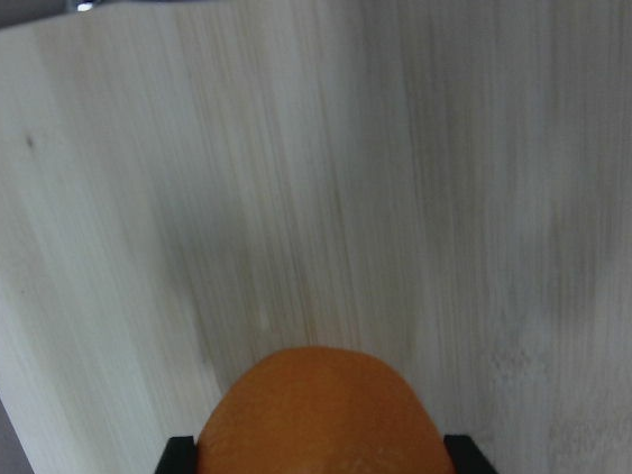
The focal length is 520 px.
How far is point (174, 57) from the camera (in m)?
0.140
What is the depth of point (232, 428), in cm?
13.0
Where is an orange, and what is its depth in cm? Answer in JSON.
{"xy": [321, 446], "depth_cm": 11.8}
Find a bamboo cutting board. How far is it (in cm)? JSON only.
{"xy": [166, 196], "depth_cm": 15.3}
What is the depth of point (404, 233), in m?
0.154
